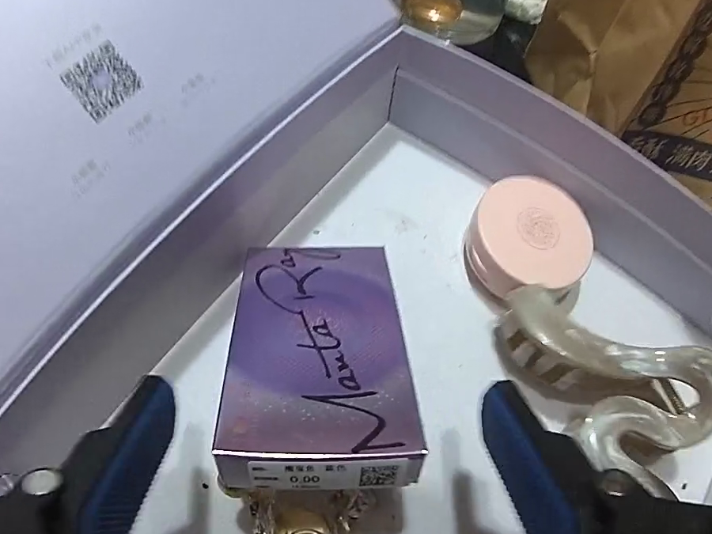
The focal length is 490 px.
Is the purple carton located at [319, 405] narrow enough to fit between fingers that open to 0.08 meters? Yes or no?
Yes
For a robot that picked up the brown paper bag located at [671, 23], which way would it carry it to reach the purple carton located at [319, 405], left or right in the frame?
left
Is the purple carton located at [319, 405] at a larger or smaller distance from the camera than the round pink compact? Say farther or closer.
closer
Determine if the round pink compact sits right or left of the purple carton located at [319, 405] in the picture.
right
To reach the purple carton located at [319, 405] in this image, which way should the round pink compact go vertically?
down
